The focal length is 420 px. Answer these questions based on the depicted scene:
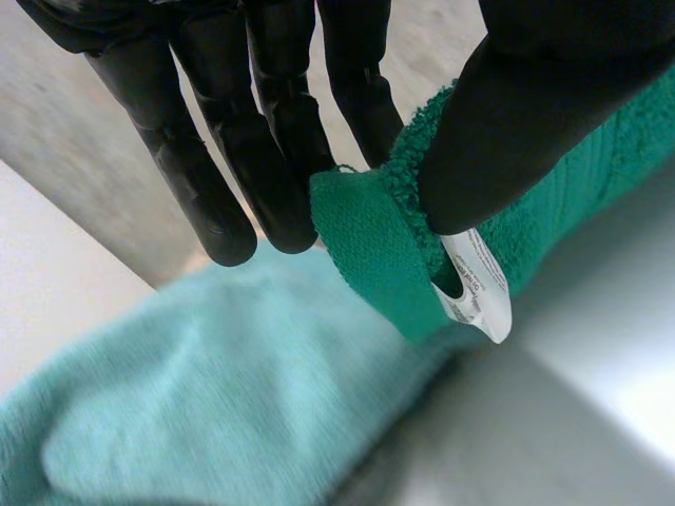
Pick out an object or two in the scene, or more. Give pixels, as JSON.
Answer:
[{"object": "white label", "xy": [480, 300]}]

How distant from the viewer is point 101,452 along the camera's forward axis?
0.204 metres

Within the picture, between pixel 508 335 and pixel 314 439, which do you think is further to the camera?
pixel 508 335

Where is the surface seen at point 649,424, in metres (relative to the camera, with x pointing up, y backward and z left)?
(-0.071, -0.173, -0.131)

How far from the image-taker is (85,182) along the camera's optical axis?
659mm

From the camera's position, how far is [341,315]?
273mm

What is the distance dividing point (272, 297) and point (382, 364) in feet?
0.402

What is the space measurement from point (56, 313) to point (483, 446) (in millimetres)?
499

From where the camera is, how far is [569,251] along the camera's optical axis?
0.913 feet

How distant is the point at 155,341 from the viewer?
241 millimetres

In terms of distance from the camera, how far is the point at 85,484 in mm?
199

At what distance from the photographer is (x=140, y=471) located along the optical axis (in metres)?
0.197

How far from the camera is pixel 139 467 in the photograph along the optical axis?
19.7cm

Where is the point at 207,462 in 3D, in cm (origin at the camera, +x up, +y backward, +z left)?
(-9.6, -19.1, 6.1)

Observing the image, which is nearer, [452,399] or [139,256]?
[452,399]

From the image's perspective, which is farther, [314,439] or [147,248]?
[147,248]

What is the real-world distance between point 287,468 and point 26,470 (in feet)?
0.421

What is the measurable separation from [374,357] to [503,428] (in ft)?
0.257
